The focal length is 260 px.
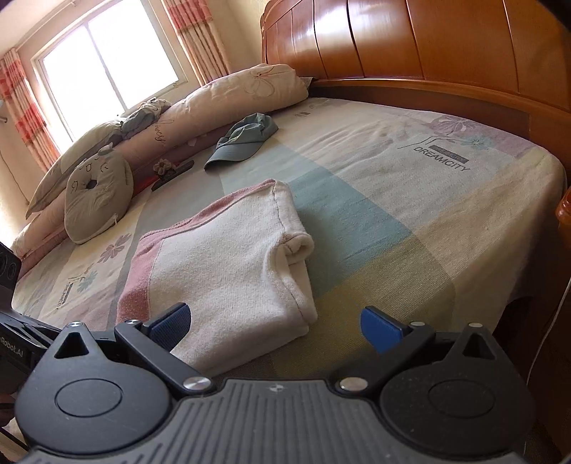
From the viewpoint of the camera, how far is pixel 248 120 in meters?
0.713

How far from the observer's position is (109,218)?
67.0 cm

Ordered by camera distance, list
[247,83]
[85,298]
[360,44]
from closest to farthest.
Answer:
1. [85,298]
2. [360,44]
3. [247,83]

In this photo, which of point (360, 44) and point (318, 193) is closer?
point (318, 193)

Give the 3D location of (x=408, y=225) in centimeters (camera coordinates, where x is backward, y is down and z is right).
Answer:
(-24.2, -1.9, 13.2)

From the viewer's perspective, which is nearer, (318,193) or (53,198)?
(318,193)

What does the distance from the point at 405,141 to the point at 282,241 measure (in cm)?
30.2

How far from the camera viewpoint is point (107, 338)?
0.257ft

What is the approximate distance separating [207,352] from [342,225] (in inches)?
7.48

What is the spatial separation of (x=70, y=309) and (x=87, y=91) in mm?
2645

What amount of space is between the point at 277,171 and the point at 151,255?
27.4cm

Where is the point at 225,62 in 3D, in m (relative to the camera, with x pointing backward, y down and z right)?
(-1.992, -1.669, -0.452)

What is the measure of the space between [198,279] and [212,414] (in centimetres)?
21.8

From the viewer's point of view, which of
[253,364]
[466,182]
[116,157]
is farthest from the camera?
[116,157]

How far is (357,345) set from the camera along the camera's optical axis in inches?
7.01

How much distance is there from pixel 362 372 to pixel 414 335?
1.19 inches

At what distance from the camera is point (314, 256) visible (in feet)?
0.873

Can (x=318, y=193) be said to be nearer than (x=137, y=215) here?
Yes

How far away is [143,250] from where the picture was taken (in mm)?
349

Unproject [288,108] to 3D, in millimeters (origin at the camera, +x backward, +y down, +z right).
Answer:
(-927, -522, 53)

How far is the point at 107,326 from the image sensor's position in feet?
1.007

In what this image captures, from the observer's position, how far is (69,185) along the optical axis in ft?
2.290

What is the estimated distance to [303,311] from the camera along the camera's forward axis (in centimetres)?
19.0
